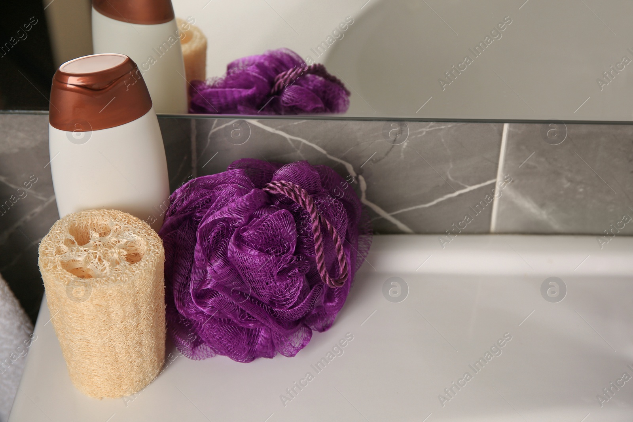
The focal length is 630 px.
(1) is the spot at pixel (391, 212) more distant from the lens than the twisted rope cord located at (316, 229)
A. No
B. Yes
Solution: B. Yes
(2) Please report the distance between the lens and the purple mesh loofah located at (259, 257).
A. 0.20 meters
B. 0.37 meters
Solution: B. 0.37 meters
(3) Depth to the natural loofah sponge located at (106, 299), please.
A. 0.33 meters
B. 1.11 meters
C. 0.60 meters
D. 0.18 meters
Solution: A. 0.33 meters
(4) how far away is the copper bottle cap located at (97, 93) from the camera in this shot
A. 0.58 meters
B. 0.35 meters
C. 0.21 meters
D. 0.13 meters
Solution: B. 0.35 meters
